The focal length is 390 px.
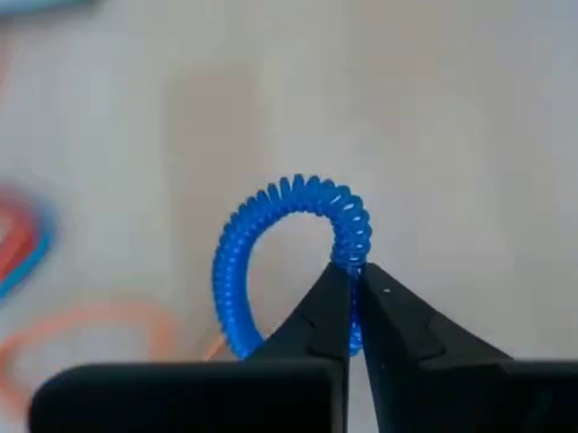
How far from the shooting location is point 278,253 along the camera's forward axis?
0.169 metres

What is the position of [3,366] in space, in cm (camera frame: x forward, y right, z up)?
(16.8, -11.6, -6.1)

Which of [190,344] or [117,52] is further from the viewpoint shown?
[117,52]

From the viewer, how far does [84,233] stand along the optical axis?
0.582ft

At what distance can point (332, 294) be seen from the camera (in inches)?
3.24

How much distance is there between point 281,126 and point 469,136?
0.284 feet

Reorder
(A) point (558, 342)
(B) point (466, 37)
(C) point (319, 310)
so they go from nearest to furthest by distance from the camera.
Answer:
(C) point (319, 310) < (A) point (558, 342) < (B) point (466, 37)

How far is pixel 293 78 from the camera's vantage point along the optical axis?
185mm

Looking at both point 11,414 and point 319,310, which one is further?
point 11,414

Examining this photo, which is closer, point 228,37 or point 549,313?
point 549,313

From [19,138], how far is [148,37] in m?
0.076

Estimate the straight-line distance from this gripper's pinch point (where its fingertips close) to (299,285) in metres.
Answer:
0.061

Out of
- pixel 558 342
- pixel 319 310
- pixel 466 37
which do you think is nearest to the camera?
pixel 319 310

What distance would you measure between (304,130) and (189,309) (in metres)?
0.093

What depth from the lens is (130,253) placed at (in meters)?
0.174

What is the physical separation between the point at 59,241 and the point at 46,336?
0.040 metres

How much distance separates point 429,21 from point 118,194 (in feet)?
0.553

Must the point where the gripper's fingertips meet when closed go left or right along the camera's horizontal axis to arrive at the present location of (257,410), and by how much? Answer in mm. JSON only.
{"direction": "left", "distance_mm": 22}

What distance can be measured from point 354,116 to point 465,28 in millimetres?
73

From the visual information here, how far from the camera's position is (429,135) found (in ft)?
0.572

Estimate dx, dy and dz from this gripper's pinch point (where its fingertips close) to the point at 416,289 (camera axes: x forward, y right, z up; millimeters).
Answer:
(54, 35, -13)

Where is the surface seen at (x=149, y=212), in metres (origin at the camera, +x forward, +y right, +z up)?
(0.177, -0.061, 0.002)

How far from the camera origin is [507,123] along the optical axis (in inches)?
6.80

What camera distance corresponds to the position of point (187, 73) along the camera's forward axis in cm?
18.9

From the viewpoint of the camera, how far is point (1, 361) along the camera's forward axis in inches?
6.64

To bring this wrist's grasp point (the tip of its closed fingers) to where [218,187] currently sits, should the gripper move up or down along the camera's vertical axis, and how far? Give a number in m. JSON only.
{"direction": "up", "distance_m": 0.031}

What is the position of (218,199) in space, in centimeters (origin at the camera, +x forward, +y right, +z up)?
(17.6, -3.1, 0.8)
